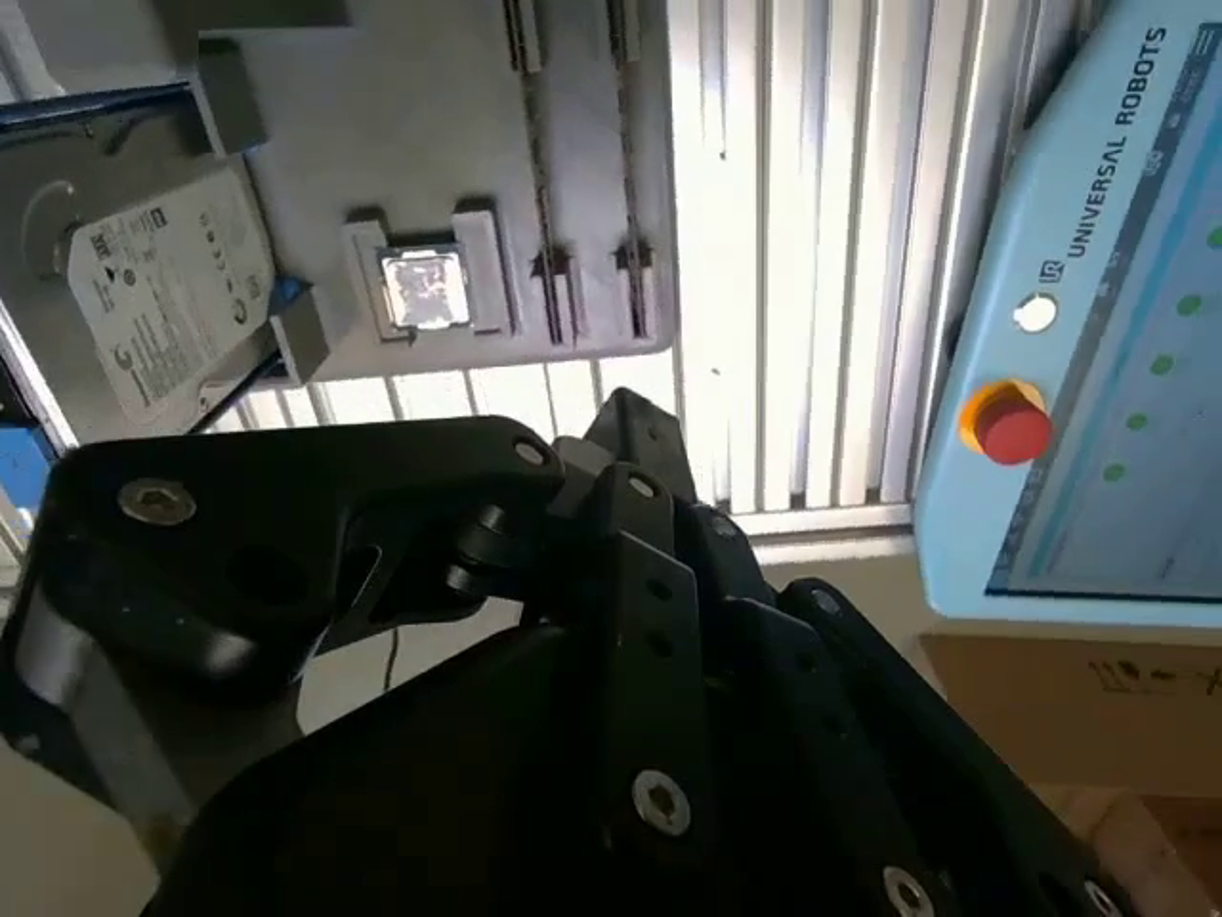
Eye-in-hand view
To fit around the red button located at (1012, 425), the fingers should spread 3 cm.
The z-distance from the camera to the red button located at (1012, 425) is 32 cm.
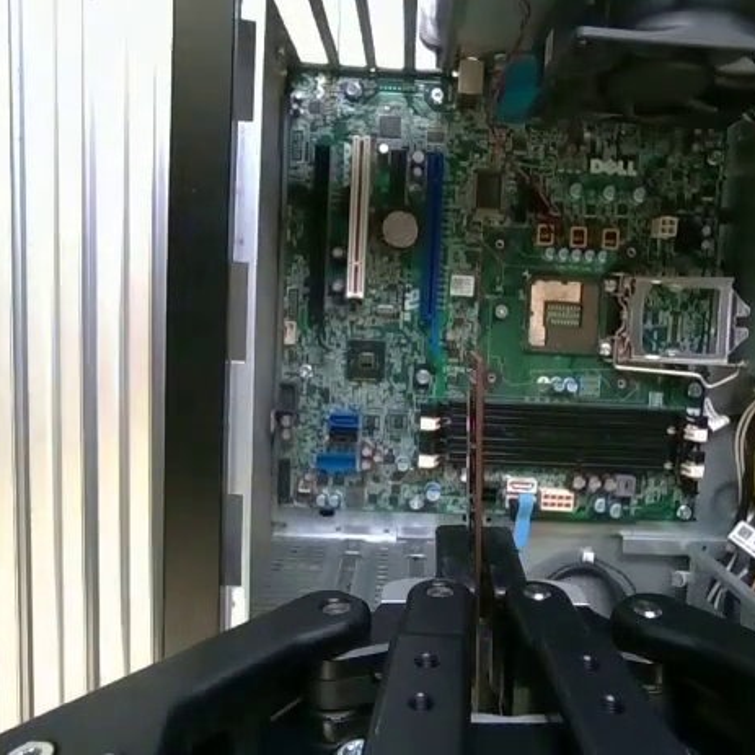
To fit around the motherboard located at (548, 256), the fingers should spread 24 cm.
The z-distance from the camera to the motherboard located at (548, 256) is 36 cm.
